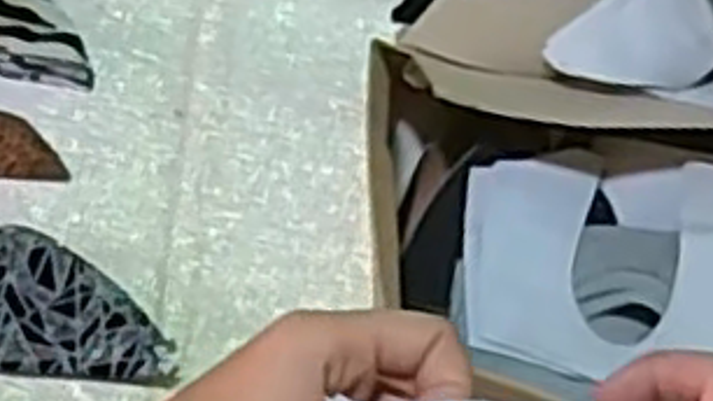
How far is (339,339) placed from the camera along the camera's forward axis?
1.186 feet

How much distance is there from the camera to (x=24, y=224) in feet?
2.250

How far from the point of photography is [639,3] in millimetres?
666

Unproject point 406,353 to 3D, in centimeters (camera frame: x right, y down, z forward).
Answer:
(1.3, 4.0, 36.8)

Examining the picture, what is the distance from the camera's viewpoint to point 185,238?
69.5 centimetres

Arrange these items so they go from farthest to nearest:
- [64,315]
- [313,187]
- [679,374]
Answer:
1. [313,187]
2. [64,315]
3. [679,374]

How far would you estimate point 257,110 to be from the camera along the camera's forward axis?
2.441ft

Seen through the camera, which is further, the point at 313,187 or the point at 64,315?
the point at 313,187

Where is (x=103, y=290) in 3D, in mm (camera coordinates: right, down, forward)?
(-119, 43, 655)

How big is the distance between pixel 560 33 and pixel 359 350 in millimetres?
349

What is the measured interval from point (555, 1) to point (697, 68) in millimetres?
75

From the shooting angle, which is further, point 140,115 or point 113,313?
point 140,115

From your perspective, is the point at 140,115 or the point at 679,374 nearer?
the point at 679,374

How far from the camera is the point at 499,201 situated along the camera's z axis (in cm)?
66.7

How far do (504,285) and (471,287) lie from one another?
0.049 feet

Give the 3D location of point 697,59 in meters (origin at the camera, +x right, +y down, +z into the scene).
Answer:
(0.159, -0.066, 0.666)

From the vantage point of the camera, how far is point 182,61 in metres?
0.756

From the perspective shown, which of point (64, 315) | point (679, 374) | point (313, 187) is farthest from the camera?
point (313, 187)

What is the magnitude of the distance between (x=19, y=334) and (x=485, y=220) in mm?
224

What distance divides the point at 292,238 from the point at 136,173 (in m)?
0.088

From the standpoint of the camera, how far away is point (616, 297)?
0.653 m

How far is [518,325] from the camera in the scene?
63.5 centimetres

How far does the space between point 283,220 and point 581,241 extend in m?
0.148
